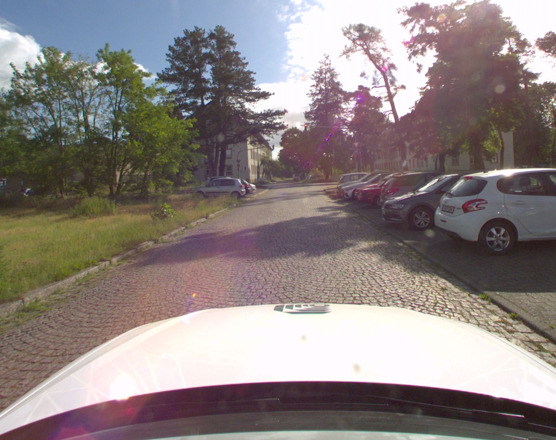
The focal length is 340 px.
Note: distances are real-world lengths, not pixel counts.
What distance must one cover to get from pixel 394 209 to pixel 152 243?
20.6 feet

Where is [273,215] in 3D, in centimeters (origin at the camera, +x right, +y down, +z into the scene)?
(-14, -18, 1285)

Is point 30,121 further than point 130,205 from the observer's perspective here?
Yes

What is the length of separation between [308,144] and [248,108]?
2184 cm

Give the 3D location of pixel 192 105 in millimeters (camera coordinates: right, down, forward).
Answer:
(-10573, -14045, 41824)

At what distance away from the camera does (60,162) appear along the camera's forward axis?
2140cm

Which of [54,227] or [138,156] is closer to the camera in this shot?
[54,227]

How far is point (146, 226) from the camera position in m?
9.95

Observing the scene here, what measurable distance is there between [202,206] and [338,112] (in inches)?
1992

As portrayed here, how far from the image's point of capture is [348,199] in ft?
64.6

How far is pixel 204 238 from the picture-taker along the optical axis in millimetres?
9016

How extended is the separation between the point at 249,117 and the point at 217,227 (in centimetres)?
3219

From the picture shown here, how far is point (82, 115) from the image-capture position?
71.0ft

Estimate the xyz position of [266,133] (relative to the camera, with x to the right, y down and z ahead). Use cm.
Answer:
(-128, -1048, 4079)

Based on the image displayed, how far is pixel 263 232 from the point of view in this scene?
9192mm

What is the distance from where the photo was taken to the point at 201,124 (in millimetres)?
42578

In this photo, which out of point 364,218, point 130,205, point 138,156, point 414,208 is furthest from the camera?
point 138,156

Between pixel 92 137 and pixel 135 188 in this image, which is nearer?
pixel 92 137

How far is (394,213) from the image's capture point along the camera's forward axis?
922 centimetres

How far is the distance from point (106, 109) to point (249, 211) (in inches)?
601

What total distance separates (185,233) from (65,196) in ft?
59.6

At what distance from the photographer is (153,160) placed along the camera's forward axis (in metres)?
22.8

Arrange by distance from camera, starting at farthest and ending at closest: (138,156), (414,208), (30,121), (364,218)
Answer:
(30,121) > (138,156) > (364,218) > (414,208)
